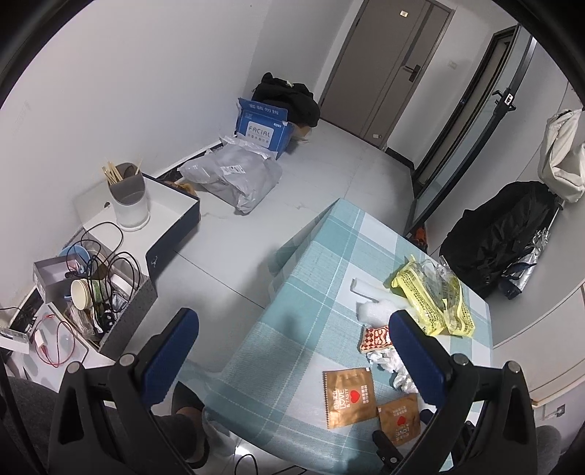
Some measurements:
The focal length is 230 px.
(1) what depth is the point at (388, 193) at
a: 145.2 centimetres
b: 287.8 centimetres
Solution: a
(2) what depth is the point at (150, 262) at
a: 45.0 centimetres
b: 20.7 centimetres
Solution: a
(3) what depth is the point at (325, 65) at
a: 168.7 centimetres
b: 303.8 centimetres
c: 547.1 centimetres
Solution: a
